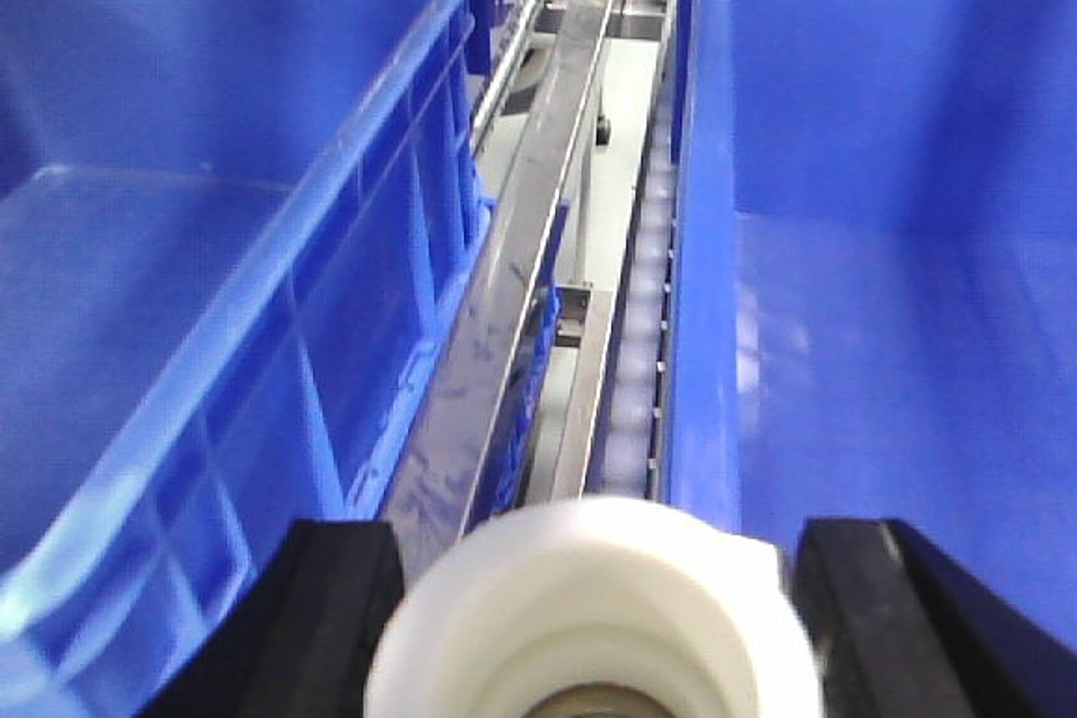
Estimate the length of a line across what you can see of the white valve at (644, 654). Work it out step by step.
Physical span ≈ 4.4 cm
Opposite edges: (377, 654), (813, 654)
Apparent span = 813 - 377 = 436 px
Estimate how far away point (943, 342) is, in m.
0.49
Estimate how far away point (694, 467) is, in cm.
21.8
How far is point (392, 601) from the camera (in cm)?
10.4
